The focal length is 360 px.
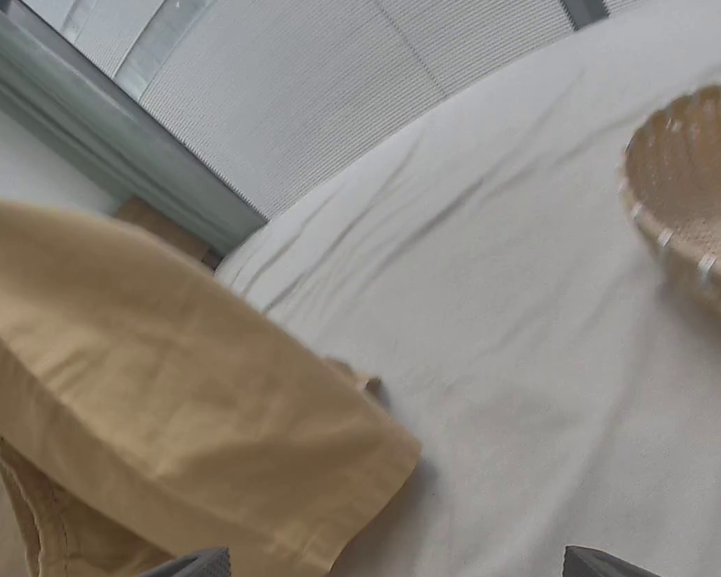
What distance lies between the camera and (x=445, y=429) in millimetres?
281

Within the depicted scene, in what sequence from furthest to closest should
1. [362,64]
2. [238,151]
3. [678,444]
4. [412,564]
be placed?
1. [238,151]
2. [362,64]
3. [412,564]
4. [678,444]

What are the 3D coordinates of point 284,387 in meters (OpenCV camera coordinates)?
(-0.049, 0.061, 0.222)

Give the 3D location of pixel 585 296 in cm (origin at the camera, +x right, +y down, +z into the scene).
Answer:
(19.0, 0.0, 27.4)

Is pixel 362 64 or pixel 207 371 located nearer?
pixel 207 371

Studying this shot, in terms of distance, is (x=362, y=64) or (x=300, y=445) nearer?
(x=300, y=445)

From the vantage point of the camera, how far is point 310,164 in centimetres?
141.4

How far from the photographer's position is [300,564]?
0.19 metres

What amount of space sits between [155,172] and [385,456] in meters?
1.44

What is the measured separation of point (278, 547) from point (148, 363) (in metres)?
0.14

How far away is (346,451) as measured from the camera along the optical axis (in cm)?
22.4

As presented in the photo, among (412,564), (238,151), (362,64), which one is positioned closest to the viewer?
(412,564)

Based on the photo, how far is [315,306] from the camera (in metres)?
0.61

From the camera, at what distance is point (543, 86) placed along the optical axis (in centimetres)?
65.4

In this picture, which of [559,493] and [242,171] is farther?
[242,171]

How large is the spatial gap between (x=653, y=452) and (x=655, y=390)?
0.04 metres

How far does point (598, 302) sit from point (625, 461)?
5.39 inches

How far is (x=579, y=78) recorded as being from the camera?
58.4cm

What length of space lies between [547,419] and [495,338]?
9.9cm

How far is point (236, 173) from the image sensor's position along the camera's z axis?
147.5cm

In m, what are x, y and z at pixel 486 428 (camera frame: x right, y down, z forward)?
(0.098, 0.106, 0.255)

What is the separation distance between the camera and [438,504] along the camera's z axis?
0.24 m

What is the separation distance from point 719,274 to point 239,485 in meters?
0.30
